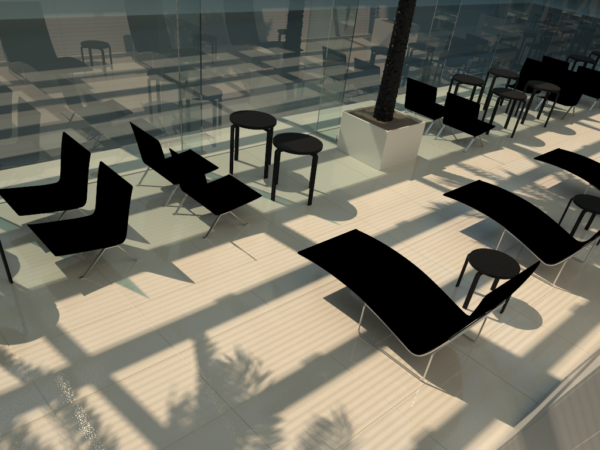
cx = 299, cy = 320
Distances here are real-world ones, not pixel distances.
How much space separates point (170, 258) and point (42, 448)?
2.66 metres

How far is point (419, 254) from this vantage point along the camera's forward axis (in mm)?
6489

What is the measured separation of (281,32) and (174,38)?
1.84 m

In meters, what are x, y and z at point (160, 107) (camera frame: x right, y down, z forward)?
(-1.92, -2.93, 7.04)

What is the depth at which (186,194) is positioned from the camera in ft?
21.4

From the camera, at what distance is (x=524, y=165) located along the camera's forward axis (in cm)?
931

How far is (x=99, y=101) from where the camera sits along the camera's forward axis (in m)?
6.44

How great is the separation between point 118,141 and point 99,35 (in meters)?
1.29

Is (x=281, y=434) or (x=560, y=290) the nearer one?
(x=281, y=434)

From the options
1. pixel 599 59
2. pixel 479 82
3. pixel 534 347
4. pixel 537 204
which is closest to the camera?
pixel 534 347

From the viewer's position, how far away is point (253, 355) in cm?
475

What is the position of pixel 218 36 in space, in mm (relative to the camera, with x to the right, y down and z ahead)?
(-1121, -3922, 7054)

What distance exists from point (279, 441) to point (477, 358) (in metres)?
2.26

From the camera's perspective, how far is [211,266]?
5771mm

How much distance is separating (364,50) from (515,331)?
20.4ft

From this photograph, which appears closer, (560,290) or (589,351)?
(589,351)

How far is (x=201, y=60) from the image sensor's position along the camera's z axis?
7079 mm

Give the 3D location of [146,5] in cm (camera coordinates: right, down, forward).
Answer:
(-187, -382, 620)

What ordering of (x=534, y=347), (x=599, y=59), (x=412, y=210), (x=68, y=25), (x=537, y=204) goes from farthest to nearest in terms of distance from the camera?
(x=599, y=59), (x=537, y=204), (x=412, y=210), (x=68, y=25), (x=534, y=347)

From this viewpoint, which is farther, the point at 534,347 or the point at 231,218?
the point at 231,218

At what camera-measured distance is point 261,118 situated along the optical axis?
24.3 feet

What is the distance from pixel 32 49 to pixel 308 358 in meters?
4.60

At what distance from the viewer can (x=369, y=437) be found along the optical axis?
13.7 ft
